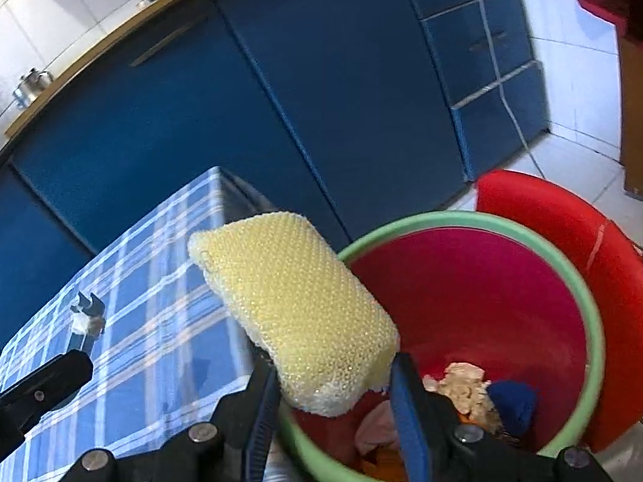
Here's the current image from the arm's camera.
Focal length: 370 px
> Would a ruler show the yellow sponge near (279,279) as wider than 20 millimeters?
Yes
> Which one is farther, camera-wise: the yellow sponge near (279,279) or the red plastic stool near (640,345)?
The red plastic stool
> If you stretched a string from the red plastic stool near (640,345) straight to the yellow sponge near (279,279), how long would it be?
About 251 millimeters
